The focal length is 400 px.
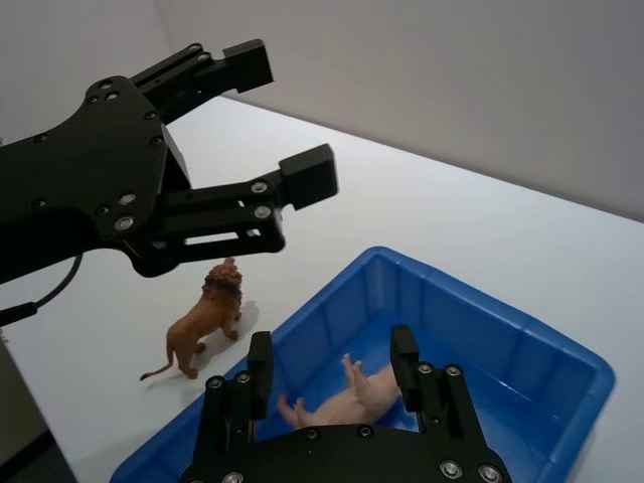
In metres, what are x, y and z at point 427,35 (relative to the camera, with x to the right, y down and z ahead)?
(0.125, -0.241, 0.460)

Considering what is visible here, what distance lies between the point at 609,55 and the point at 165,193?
1.340 ft

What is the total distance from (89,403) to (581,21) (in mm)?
547

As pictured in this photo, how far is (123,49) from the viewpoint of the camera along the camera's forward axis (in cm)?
75.2

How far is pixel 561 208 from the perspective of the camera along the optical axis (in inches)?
17.04

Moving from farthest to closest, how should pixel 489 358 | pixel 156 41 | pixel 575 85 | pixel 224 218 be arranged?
pixel 156 41, pixel 575 85, pixel 489 358, pixel 224 218

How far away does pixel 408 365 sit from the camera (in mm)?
154

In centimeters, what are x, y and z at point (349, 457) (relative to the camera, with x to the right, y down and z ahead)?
(0.8, 5.7, 10.4)

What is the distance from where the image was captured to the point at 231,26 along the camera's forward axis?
2.235 ft

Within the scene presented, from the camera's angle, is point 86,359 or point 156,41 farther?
point 156,41

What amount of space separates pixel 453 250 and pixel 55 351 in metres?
0.41

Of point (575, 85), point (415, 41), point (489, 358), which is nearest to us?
point (489, 358)

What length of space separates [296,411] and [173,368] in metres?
0.13

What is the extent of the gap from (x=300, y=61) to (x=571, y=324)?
1.688 feet

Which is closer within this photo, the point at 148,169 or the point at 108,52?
the point at 148,169

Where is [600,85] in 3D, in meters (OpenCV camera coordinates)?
(0.263, -0.148, 0.369)

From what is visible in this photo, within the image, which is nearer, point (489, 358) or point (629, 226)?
point (489, 358)

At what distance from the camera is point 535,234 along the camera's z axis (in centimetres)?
41.1

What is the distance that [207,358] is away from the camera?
0.35m

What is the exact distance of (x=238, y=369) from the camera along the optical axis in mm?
259

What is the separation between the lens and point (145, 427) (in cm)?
31.5

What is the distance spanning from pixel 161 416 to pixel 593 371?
0.31 metres

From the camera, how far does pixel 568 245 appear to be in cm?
39.5
